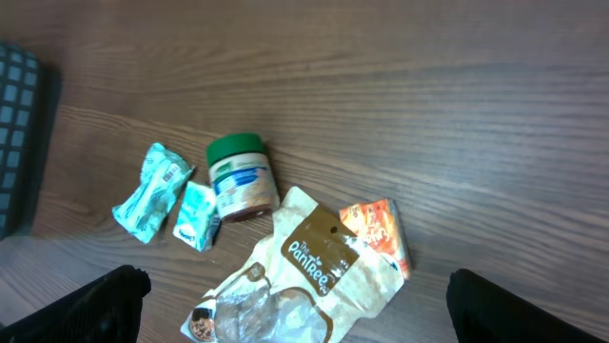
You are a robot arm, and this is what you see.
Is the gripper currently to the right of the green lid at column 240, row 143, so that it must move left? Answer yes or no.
Yes.

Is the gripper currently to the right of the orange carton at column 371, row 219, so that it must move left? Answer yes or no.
No.

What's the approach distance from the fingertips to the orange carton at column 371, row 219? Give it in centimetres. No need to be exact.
18

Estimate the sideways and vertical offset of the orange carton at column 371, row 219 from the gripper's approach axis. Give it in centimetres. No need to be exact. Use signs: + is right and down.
7, 9

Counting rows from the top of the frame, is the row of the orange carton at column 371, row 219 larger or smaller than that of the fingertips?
Smaller.

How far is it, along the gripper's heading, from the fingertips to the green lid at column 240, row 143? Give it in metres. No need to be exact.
0.24

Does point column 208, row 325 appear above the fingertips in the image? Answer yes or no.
No.

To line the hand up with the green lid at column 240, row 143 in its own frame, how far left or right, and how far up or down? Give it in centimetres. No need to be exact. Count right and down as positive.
-7, 4

